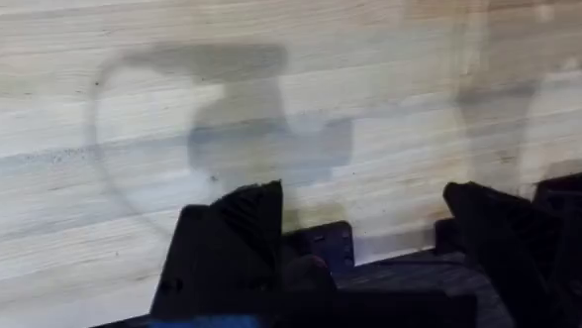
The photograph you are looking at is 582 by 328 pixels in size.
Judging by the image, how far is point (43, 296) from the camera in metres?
0.418

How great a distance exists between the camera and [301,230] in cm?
47.2

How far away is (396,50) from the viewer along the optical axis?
0.446 m

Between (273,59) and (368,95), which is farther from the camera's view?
(368,95)

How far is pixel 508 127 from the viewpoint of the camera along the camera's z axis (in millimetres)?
508

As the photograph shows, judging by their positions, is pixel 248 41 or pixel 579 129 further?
pixel 579 129

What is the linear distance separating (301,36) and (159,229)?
0.283 m

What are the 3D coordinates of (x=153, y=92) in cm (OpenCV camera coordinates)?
(-15.1, -7.9, 39.4)

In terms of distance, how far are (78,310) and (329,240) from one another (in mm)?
319

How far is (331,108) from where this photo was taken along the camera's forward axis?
0.444m

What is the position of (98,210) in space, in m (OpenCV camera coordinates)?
(-0.222, 0.054, 0.410)

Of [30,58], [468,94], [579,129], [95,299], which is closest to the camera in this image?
[30,58]

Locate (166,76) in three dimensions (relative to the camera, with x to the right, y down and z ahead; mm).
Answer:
(-137, -96, 394)

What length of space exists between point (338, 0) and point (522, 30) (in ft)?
0.838

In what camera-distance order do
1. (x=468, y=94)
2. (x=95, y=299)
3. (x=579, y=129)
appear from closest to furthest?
(x=95, y=299) → (x=468, y=94) → (x=579, y=129)

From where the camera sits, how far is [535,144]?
52.5cm

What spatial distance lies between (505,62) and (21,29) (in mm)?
567

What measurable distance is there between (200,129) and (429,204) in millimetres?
326

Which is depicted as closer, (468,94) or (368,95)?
(368,95)

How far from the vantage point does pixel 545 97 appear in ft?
1.675

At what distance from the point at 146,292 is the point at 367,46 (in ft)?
1.334

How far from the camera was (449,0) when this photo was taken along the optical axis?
44.7 centimetres

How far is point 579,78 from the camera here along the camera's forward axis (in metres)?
0.516
